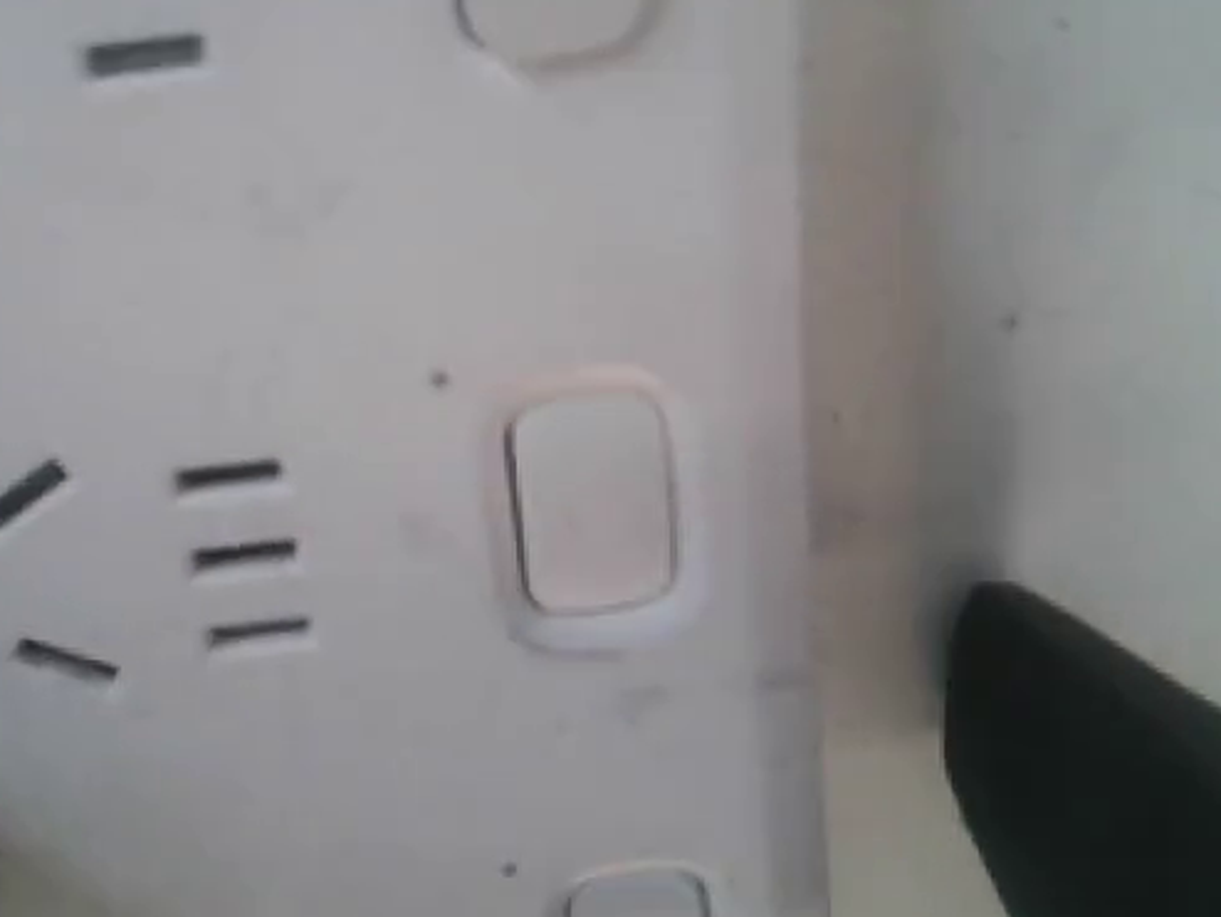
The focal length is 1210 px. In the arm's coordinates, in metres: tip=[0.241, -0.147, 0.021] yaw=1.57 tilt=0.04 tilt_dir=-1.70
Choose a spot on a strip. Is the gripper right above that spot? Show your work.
Strip: at (307, 305)
Where the gripper would land: (489, 672)
Gap right in the picture ≈ -0.011 m
Gap up in the picture ≈ 0.046 m
Picture right, in the arm's axes = (cos(yaw), sin(yaw)) = (cos(1.57), sin(1.57)) = (0.001, 1.000)
Picture up, in the arm's axes = (-sin(yaw), cos(yaw)) = (-1.000, 0.001)
Move = gap right × picture right + gap up × picture up = -0.011 × (0.001, 1.000) + 0.046 × (-1.000, 0.001) = (-0.046, -0.011) m
Goal = tip + move = (0.241, -0.147) + (-0.046, -0.011) = (0.195, -0.158) m
Distance to move = √((-0.046)² + (-0.011)²) = 0.047 m
Lined up (within 0.02 m)? 0.047 ≥ 0.02, so no
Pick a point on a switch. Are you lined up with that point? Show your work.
Switch: at (594, 505)
Where the gripper would land: (489, 672)
Gap right in the picture ≈ 0.008 m
Gap up in the picture ≈ 0.031 m
Picture right, in the arm's axes = (cos(yaw), sin(yaw)) = (cos(1.57), sin(1.57)) = (0.001, 1.000)
Picture up, in the arm's axes = (-sin(yaw), cos(yaw)) = (-1.000, 0.001)
Move = gap right × picture right + gap up × picture up = 0.008 × (0.001, 1.000) + 0.031 × (-1.000, 0.001) = (-0.031, 0.008) m
Goal = tip + move = (0.241, -0.147) + (-0.031, 0.008) = (0.210, -0.139) m
Distance to move = √((-0.031)² + 0.008²) = 0.032 m
Lined up (within 0.02 m)? 0.032 ≥ 0.02, so no
